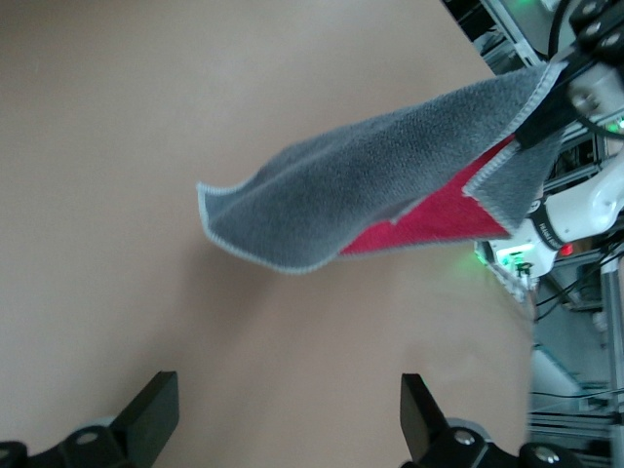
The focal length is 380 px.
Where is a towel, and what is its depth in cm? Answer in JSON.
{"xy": [436, 171], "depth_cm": 24.3}
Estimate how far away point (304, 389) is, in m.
0.515
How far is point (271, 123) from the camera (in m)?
0.623
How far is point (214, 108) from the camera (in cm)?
56.5
